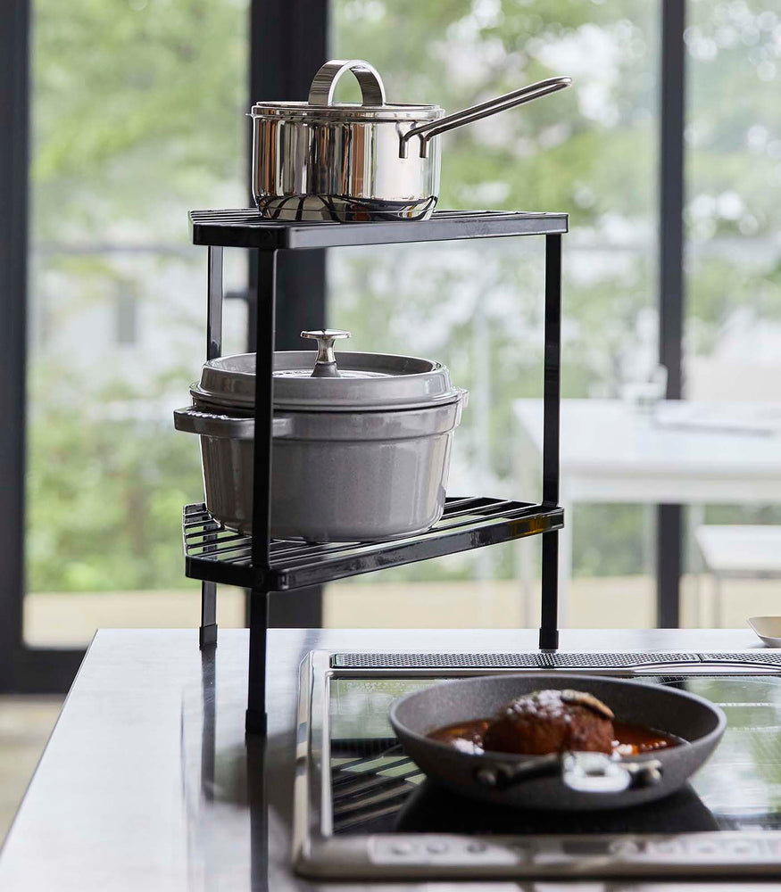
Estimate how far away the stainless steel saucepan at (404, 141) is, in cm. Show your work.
Opposite edges: (253, 197), (570, 81)
Real span ≈ 25.7 cm
Span in the image = √((570 - 253)² + (197 - 81)²) = 338 px
Focal length ≈ 3110 px
Depth = focal length × real span / span in the image = 3110 × 25.7 / 338 = 236.5 cm
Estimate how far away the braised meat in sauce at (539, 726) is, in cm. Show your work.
Opposite edges: (434, 740), (679, 740)
Real span ≈ 17.4 cm
Span in the image = 679 - 434 = 245 px
Depth = focal length × real span / span in the image = 3110 × 17.4 / 245 = 220.9 cm
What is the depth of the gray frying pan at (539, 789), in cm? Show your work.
Opposite edges: (390, 725), (726, 725)
Real span ≈ 23.3 cm
Span in the image = 726 - 390 = 336 px
Depth = focal length × real span / span in the image = 3110 × 23.3 / 336 = 215.7 cm
